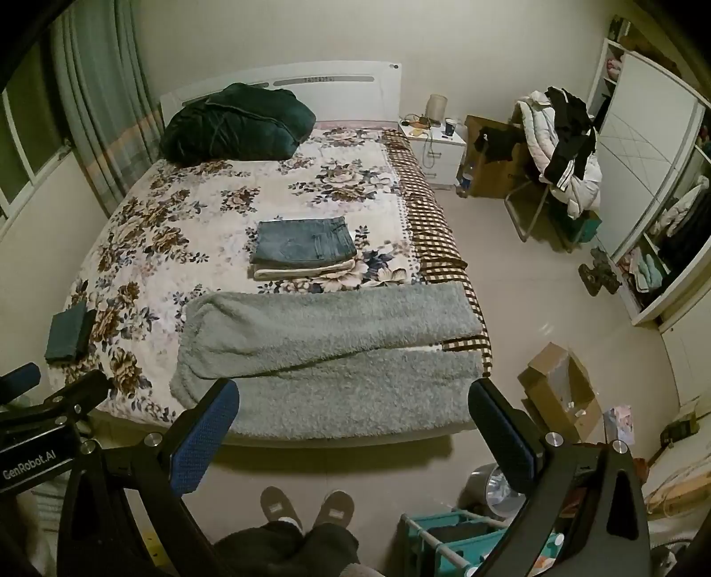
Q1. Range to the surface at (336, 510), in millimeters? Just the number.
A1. 942

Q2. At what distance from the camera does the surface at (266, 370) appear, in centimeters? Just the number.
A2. 76.5

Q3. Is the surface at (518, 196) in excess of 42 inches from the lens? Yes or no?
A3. yes

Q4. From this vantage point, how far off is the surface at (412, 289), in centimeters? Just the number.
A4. 93.1

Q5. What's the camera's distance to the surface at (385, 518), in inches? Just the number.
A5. 37.8

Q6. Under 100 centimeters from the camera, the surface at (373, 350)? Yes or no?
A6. yes

